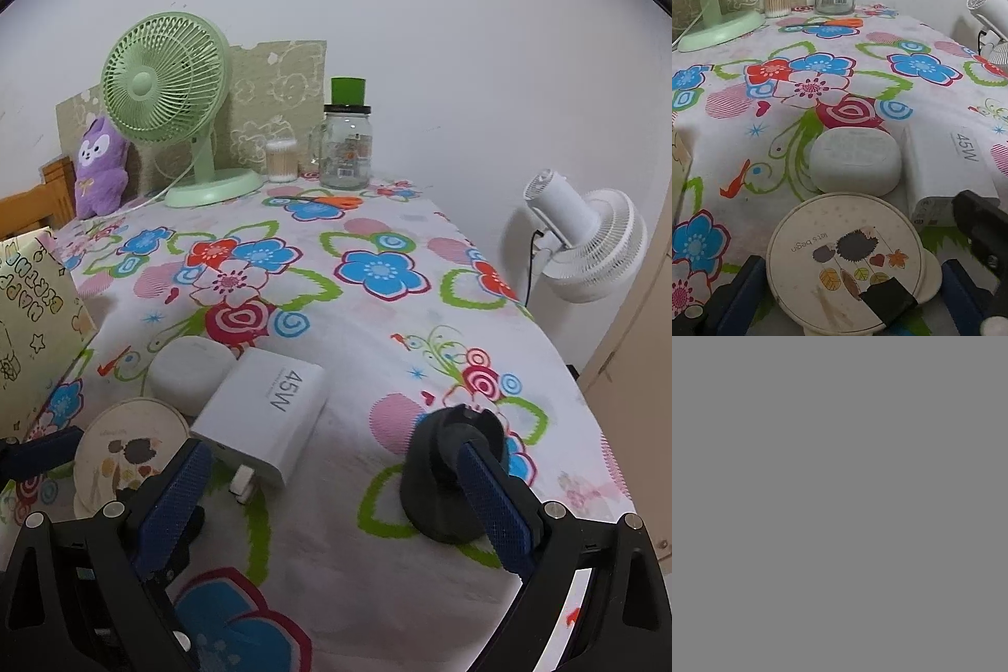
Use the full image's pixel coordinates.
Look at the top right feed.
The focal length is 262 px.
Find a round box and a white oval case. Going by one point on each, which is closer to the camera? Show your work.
Round box: pixel (845, 266), depth ≈ 11.1 cm
White oval case: pixel (855, 167), depth ≈ 13.6 cm
Compare the depths: 11.1 < 13.6
Closer to the camera: round box
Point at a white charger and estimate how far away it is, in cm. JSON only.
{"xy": [946, 173], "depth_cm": 12.5}
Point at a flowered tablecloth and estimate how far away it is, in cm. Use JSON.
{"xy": [891, 71], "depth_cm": 24.5}
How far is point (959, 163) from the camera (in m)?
0.129
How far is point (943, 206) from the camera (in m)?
0.122
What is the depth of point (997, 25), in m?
0.498
